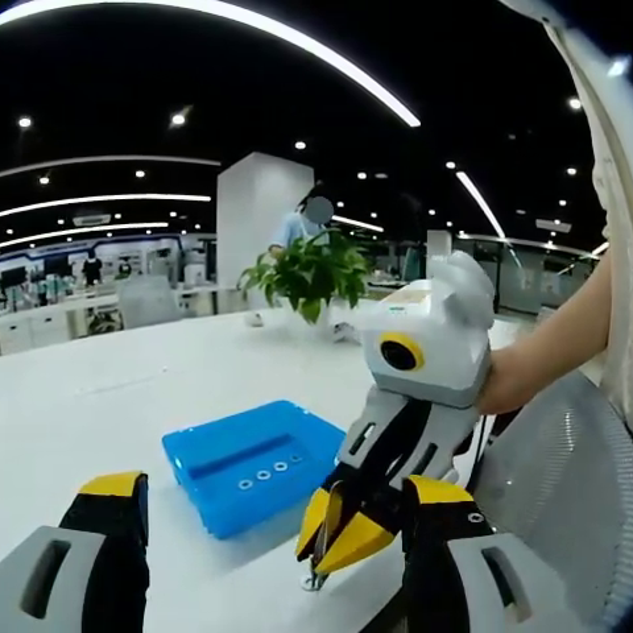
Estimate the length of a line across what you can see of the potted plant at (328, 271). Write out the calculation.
Physical size ~ 31.8 cm
Edge pixels: (267, 298), (363, 257)
Apparent size = sqrt((363 - 267)**2 + (298 - 257)**2) = 104 px
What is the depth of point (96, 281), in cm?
434.1
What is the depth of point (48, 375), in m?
0.534
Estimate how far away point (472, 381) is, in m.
0.121
